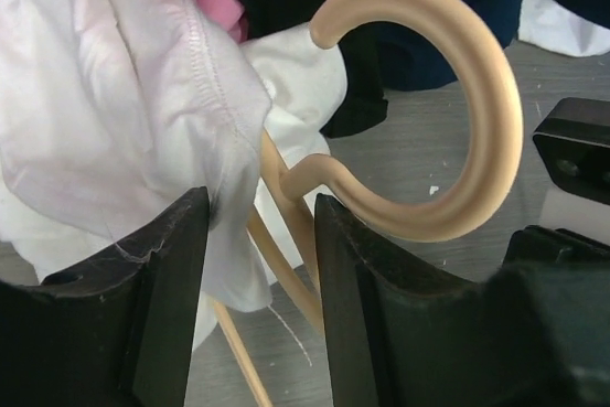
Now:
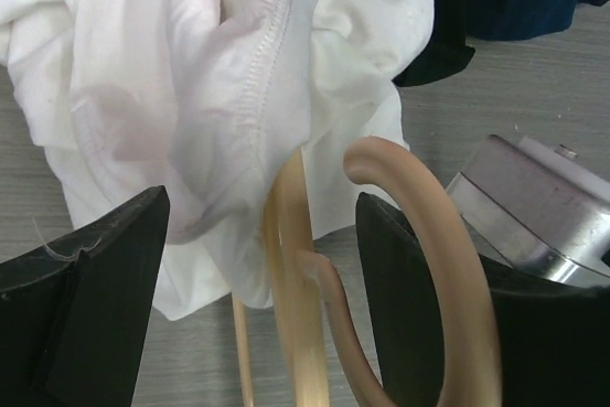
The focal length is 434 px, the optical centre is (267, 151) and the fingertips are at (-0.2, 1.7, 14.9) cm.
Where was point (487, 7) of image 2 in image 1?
[395, 63]
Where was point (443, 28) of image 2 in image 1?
[359, 83]
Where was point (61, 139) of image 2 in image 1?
[25, 232]
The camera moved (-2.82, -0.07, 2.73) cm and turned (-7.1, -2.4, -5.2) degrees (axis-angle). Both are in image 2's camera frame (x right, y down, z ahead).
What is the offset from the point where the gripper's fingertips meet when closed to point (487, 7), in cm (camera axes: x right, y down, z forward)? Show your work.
Same point in image 1: (395, 63)
Lens distortion: small
Without the rotation = (395, 63) rotated by (7.1, 2.4, 5.2) degrees = (430, 17)
Disparity in x = 430 - 487 = -57 px
Pixels from centre = 430 - 267 = 163 px
Depth = (focal length * move right - pixels from centre * move ahead) / disparity = (434 * (-2.82) - 163 * 2.73) / (-57) = (-1223.88 - 444.99) / (-57) = -1668.87 / (-57) = 29.3 cm
Right of the camera ≈ 15.0 cm
Down from the camera ≈ -9.9 cm
Offset = (right, down, depth) - fingertips = (15.0, -9.9, 29.3) - (-0.2, 1.7, 14.9) = (15.2, -11.6, 14.4) cm
Would closing now pinch that exact spot? no
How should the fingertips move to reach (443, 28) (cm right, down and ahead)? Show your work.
Same point in image 1: (359, 83)
Lens distortion: small
Without the rotation = (359, 83) rotated by (7.1, 2.4, 5.2) degrees = (389, 35)
Disparity in x = 389 - 443 = -54 px
Pixels from centre = 389 - 267 = 122 px
Depth = (focal length * move right - pixels from centre * move ahead) / disparity = (434 * (-2.82) - 122 * 2.73) / (-54) = (-1223.88 - 333.06) / (-54) = -1556.94 / (-54) = 28.8 cm
Right of the camera ≈ 11.8 cm
Down from the camera ≈ -8.3 cm
Offset = (right, down, depth) - fingertips = (11.8, -8.3, 28.8) - (-0.2, 1.7, 14.9) = (12.0, -10.0, 13.9) cm
Would closing now pinch that exact spot? no
